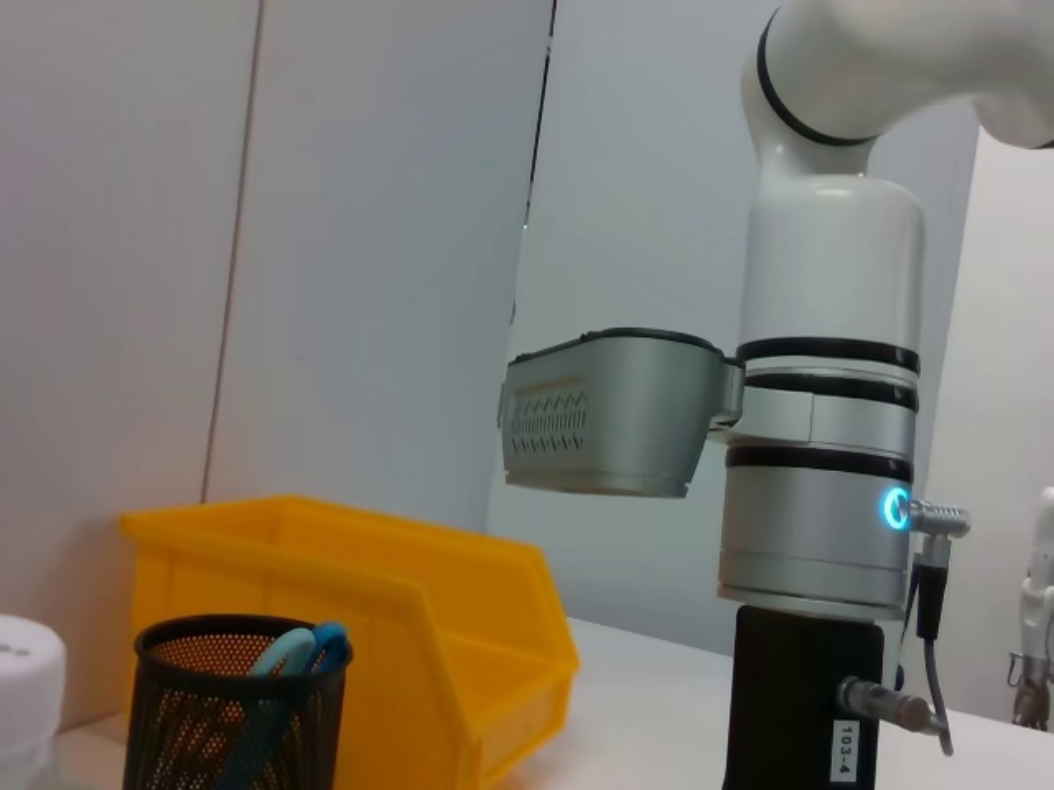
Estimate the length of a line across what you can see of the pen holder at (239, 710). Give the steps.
Real size ≈ 7.7 cm
Opposite edges: (130, 701), (341, 701)
Apparent size = 341 − 130 = 211 px
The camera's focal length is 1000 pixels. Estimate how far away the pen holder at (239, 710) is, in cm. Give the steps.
Distance = focal length × real size ÷ apparent size = 1000 × 7.7 ÷ 211 = 36.5 cm
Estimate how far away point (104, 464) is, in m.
0.540
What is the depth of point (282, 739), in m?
0.365
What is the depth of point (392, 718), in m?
0.468
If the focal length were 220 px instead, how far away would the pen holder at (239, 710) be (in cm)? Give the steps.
Distance = focal length × real size ÷ apparent size = 220 × 7.7 ÷ 211 = 8.0 cm
